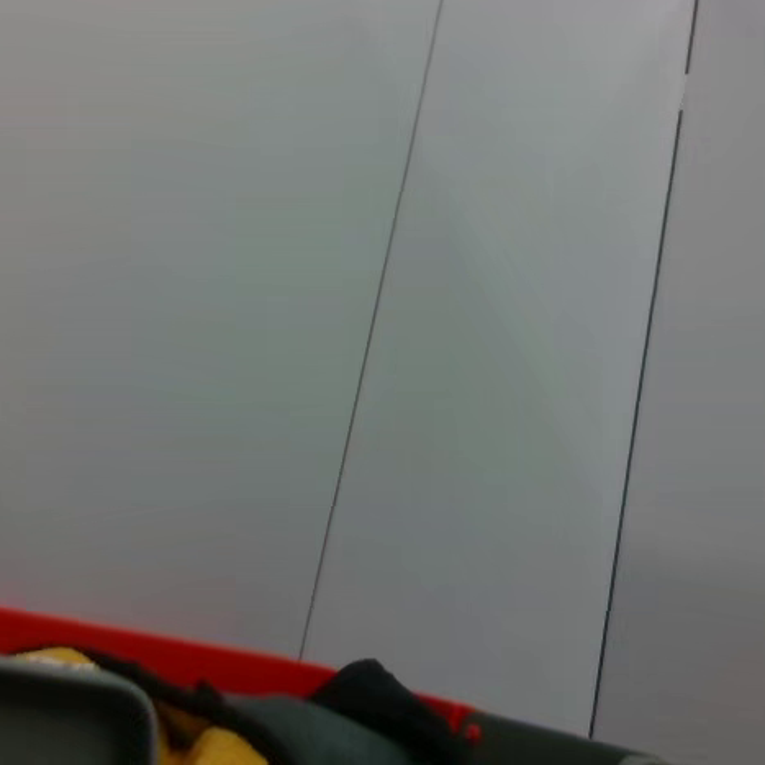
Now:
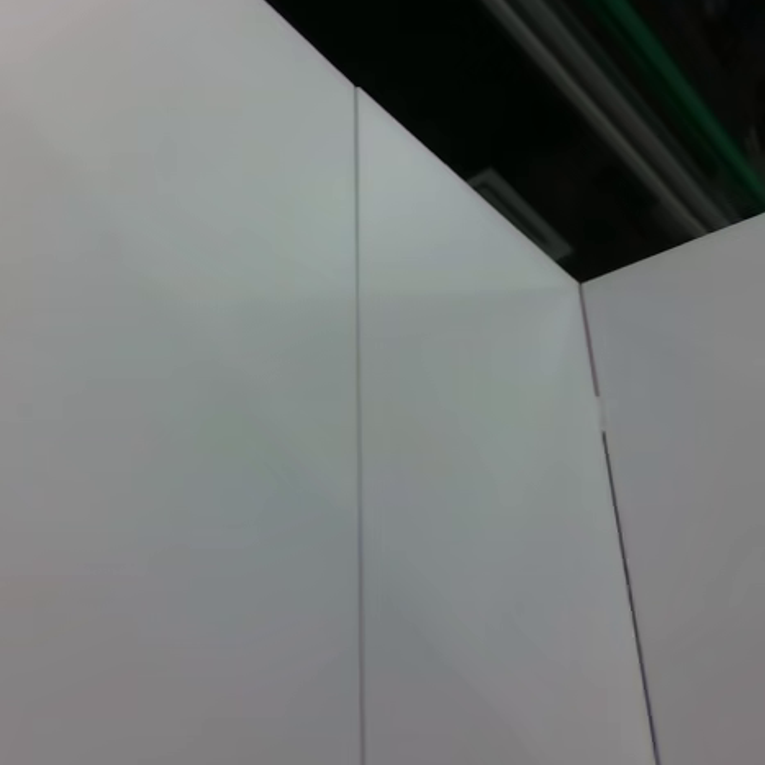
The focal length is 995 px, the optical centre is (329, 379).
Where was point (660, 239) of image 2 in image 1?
out of view
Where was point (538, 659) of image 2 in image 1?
[554, 293]
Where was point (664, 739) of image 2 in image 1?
[652, 392]
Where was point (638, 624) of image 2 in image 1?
[659, 294]
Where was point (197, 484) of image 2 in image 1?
[271, 40]
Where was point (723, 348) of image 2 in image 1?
out of view
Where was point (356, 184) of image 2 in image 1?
out of view
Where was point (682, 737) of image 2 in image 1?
[668, 393]
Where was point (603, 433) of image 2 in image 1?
[680, 111]
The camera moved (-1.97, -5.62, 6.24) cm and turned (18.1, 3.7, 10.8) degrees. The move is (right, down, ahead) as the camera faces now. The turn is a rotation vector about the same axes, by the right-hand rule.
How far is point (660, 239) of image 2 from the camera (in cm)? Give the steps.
Match in image 1: out of view, so can't triangulate
Estimated depth ≈ 387.7 cm
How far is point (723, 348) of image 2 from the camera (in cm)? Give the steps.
Match in image 1: out of view, so can't triangulate
Estimated depth ≈ 108.6 cm
